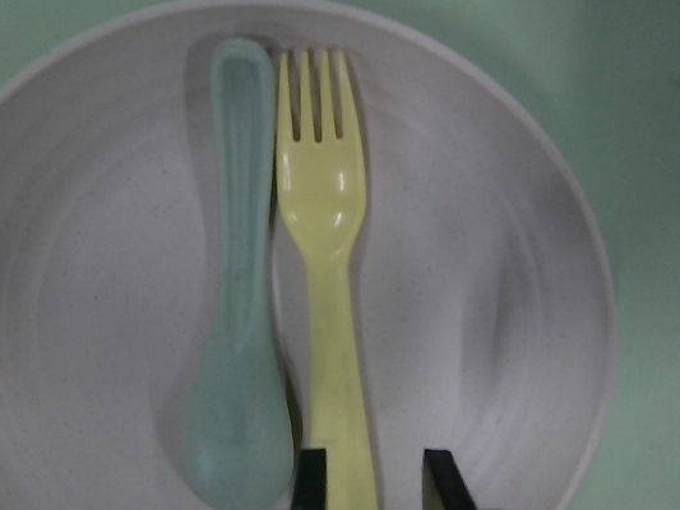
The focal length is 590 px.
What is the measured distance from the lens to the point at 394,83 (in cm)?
16.5

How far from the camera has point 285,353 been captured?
0.613ft

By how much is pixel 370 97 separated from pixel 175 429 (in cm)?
12.0

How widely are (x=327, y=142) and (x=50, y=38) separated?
0.083 metres

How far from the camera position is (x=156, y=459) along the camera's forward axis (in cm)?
19.1

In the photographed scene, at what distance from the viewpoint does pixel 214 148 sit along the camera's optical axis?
0.170 metres

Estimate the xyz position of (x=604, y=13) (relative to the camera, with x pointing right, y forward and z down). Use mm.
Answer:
(75, 172, -69)

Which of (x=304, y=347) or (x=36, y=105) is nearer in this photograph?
(x=36, y=105)

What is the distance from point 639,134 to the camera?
0.180 m

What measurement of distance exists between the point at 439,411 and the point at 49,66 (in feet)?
0.493

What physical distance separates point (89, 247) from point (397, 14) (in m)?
0.112

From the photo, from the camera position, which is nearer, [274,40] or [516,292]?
[274,40]

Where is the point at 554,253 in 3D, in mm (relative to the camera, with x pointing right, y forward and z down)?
(65, 182, -1)

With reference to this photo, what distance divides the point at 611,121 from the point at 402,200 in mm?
66

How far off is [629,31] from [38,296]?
7.50 inches

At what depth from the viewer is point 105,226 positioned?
0.175 meters

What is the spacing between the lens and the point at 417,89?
0.539 feet

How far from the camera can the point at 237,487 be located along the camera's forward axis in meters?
0.193

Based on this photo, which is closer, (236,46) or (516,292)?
(236,46)

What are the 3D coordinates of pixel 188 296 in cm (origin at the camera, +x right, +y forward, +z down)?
(-4.7, 18.1, 1.3)

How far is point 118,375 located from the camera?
0.606ft
